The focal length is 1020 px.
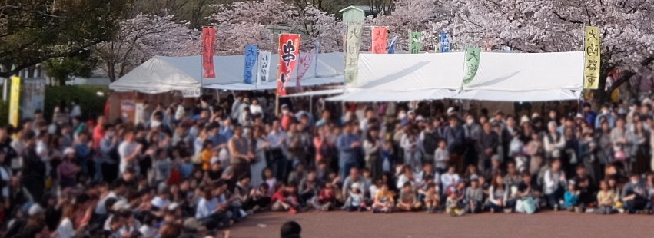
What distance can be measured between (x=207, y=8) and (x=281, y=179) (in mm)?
43385

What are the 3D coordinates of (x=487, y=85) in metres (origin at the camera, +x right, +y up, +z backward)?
(3.37, 0.71, -21.19)

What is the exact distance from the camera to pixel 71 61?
120 feet

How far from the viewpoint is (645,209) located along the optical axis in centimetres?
1401

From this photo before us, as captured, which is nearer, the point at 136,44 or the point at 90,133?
the point at 90,133

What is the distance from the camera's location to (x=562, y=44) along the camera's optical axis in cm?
2918

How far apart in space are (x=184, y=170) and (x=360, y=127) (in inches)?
117

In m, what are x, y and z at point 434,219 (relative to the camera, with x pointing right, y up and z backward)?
(1.54, -1.45, -14.50)

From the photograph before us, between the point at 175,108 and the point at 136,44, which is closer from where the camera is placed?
the point at 175,108

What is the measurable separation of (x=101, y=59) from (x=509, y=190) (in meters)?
30.1

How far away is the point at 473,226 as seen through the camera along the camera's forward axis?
13902mm

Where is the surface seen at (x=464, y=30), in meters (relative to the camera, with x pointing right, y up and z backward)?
(4.15, 2.69, -30.58)

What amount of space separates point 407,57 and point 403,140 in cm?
681

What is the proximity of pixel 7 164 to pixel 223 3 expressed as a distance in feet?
151

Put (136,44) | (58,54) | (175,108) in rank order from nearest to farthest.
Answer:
(175,108), (58,54), (136,44)

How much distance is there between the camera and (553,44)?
29.2 meters

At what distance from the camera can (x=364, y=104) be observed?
2411 cm

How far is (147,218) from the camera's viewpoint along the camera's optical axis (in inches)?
475

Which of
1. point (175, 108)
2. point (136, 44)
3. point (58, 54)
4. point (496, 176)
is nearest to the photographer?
point (496, 176)

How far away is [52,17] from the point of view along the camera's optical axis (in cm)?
3162

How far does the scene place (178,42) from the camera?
149 feet

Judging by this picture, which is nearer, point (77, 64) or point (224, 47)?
point (77, 64)

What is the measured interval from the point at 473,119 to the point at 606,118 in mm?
2221
